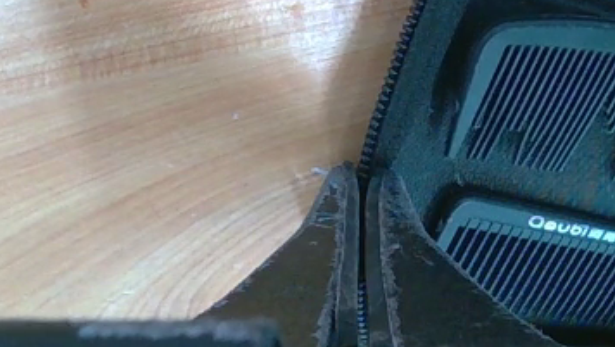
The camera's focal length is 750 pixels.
### Distance from camera: which is greater, the spot at pixel (137, 337) or the spot at pixel (558, 149)?
A: the spot at pixel (137, 337)
B: the spot at pixel (558, 149)
B

### Out of the spot at pixel (304, 232) and the spot at pixel (551, 263), which is closer in?
A: the spot at pixel (304, 232)
B: the spot at pixel (551, 263)
A

### Tell me the distance from the camera to the spot at pixel (149, 230).
A: 266 mm
B: 149 mm
B

### depth of the spot at pixel (391, 33)
A: 250 mm
B: 790 mm
C: 140 mm
D: 444 mm
C

### Tell me how far into the scene the spot at pixel (453, 78) sits, measured from the camera.
A: 147 mm
B: 233 mm
A

